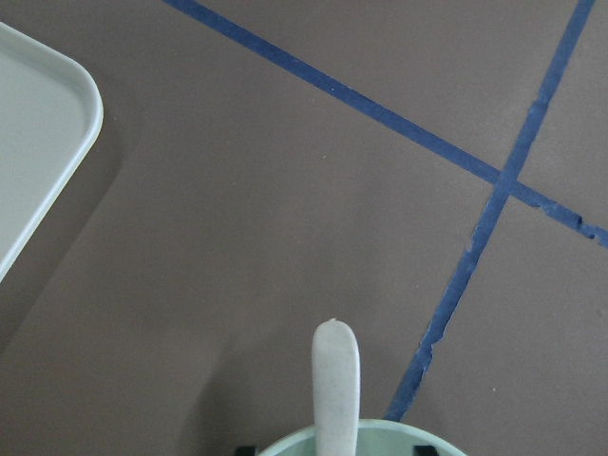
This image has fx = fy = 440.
Question: camera to pixel (435, 57) distance pls
I need it in centimeters.
Answer: 27.0

Question: what is distance between pixel (435, 57) and pixel (329, 206)
I need it in centimeters.
Answer: 11.6

Question: the depth at pixel (329, 206) in centimeters?
Answer: 24.6

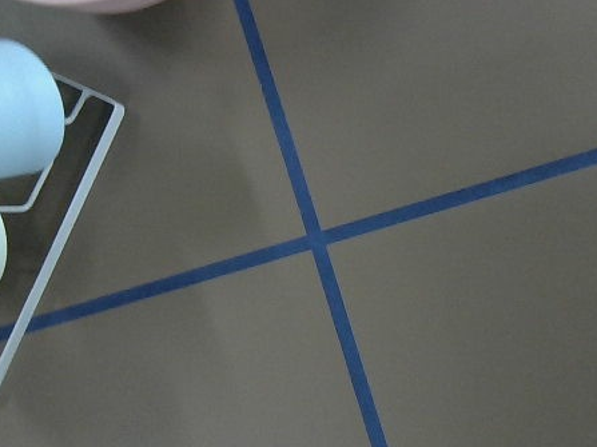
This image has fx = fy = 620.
Question: camera to pixel (146, 67) distance pls
I need it in centimeters.
Answer: 42.0

Question: what is distance between pixel (86, 202) and pixel (128, 364)
I need it in centimeters.
Answer: 11.3

Question: the depth at pixel (86, 202) in centimeters?
Answer: 42.4

